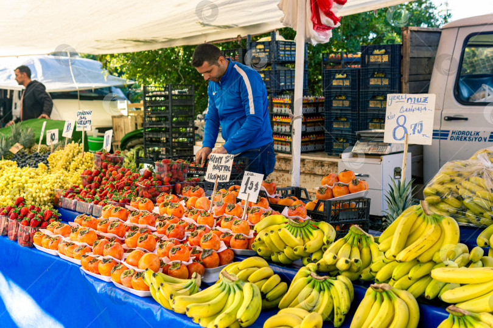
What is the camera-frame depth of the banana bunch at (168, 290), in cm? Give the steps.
Edges: (143, 280), (201, 280)
Actual span parallel to the image plane: about 25.0 cm
Apparent span = 201 - 143 = 58 px
Focal length: about 430 px
Distance from the camera = focal length * actual span / apparent span = 430 * 25.0 / 58 = 185.3 cm
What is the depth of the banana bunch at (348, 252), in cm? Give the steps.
Edges: (360, 227), (319, 272)
Actual span parallel to the image plane: about 25.2 cm
Apparent span = sqrt((360 - 319)^2 + (272 - 227)^2) = 61 px
Distance from the camera = focal length * actual span / apparent span = 430 * 25.2 / 61 = 177.6 cm
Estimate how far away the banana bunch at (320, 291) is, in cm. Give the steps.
Edges: (290, 283), (349, 308)
Actual span parallel to the image plane: about 24.0 cm
Apparent span = sqrt((349 - 290)^2 + (308 - 283)^2) = 64 px
Distance from the camera = focal length * actual span / apparent span = 430 * 24.0 / 64 = 161.2 cm
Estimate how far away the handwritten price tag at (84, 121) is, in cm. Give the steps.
Edges: (84, 109), (84, 130)
Actual span parallel to the image plane: about 23.1 cm
Apparent span = 130 - 109 = 21 px
Distance from the camera = focal length * actual span / apparent span = 430 * 23.1 / 21 = 473.0 cm
